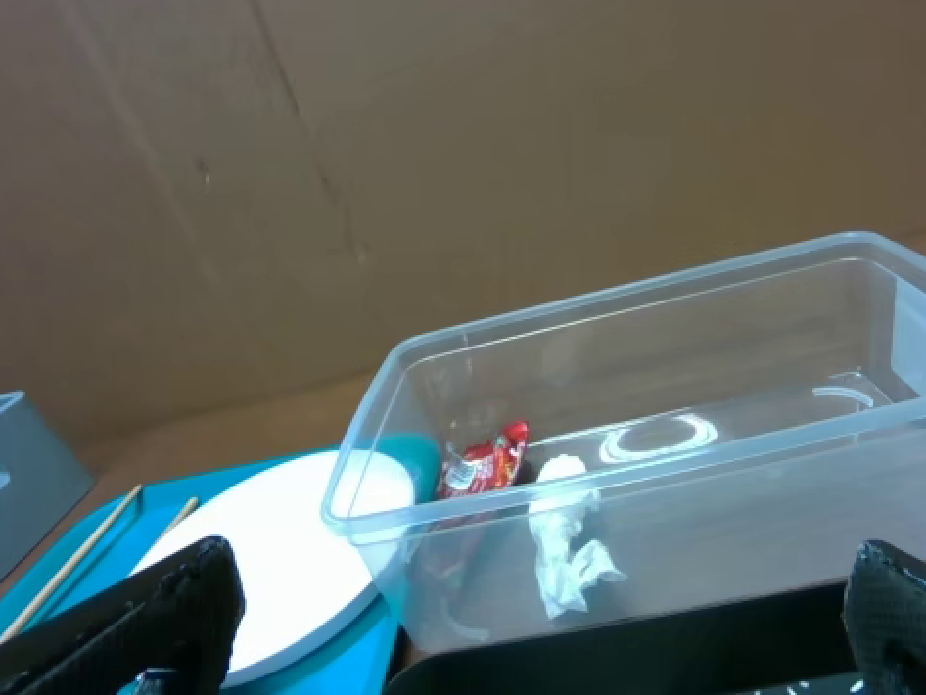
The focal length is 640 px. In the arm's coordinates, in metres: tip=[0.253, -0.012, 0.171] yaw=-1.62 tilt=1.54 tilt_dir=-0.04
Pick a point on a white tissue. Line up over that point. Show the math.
White tissue: at (570, 570)
Going straight down, the gripper lands: below the picture
Error right in the picture ≈ -0.025 m
Error up in the picture ≈ 0.142 m
Picture right, in the arm's axes = (cos(yaw), sin(yaw)) = (cos(-1.62), sin(-1.62)) = (-0.049, -0.999)
Picture up, in the arm's axes = (-sin(yaw), cos(yaw)) = (0.999, -0.049)
Move = error right * picture right + error up * picture up = -0.025 * (-0.049, -0.999) + 0.142 * (0.999, -0.049) = (0.143, 0.018) m
Goal = tip + move = (0.253, -0.012) + (0.143, 0.018) = (0.396, 0.006) m
Length of the move = sqrt(0.143^2 + 0.018^2) = 0.144 m
Lined up before the move (within 0.02 m)? 0.144 >= 0.02, so no
